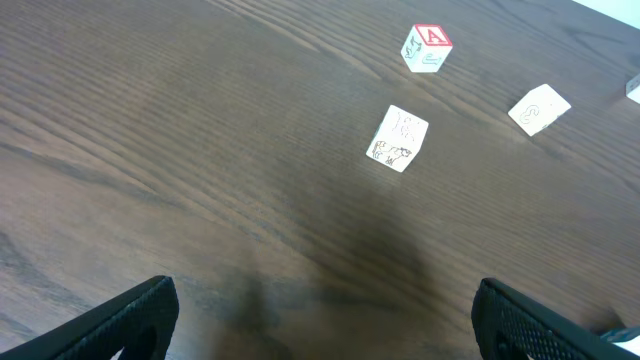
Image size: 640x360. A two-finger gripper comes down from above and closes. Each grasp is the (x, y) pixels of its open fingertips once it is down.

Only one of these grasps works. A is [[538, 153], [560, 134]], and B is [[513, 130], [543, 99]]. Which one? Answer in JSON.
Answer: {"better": "B", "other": "slips"}

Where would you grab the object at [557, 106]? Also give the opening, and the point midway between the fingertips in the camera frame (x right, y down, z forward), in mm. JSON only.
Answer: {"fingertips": [[508, 89], [565, 137]], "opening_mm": 67, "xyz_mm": [202, -64, 303]}

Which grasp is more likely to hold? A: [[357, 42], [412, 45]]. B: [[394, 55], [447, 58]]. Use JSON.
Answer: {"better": "B", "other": "finger_hits_object"}

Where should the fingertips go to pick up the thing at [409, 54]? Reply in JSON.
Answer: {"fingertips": [[403, 62], [446, 63]]}

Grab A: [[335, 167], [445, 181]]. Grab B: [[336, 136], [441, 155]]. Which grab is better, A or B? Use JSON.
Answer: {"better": "B", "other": "slips"}

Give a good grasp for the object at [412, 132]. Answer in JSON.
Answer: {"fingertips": [[359, 131], [422, 162]]}

